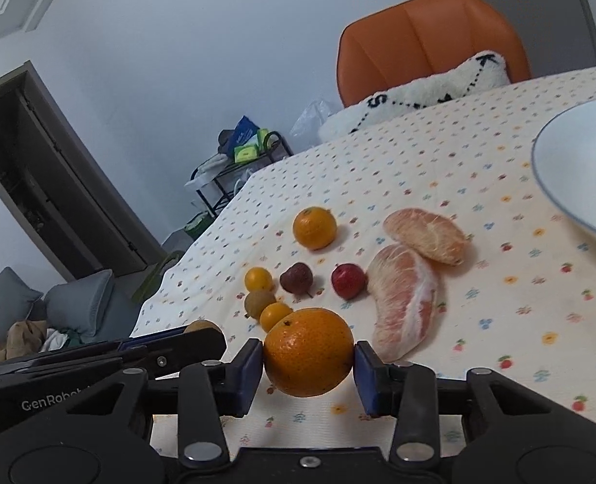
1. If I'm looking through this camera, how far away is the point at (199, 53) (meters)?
1.896 meters
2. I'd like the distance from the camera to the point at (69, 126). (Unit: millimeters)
2319 millimeters
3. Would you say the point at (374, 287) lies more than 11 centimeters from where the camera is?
yes
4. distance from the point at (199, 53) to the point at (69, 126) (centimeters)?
129.0 centimeters
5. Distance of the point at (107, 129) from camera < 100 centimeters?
no
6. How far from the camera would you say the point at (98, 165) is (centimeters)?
247.4 centimeters
